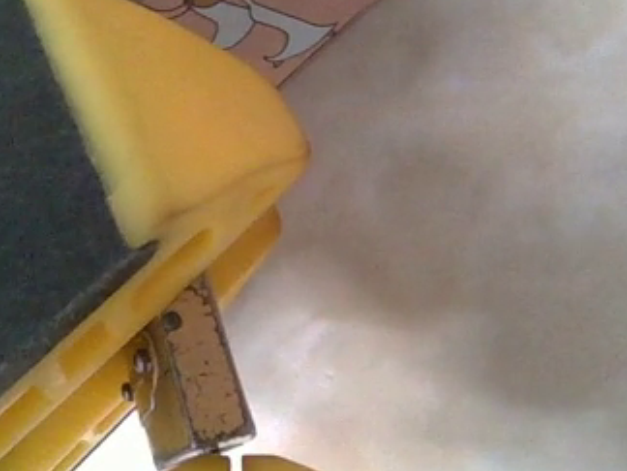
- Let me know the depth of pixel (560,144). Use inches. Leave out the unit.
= 4.6
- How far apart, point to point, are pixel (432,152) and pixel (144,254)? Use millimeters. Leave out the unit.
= 75
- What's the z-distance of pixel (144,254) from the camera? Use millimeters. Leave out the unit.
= 70
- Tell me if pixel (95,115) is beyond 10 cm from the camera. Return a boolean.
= false
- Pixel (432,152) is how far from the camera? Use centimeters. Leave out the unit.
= 13.4
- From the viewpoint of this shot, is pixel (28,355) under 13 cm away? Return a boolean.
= true
